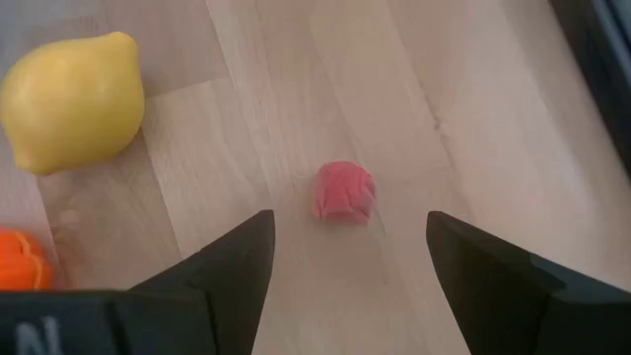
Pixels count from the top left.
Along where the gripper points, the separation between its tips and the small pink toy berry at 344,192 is 4 cm.
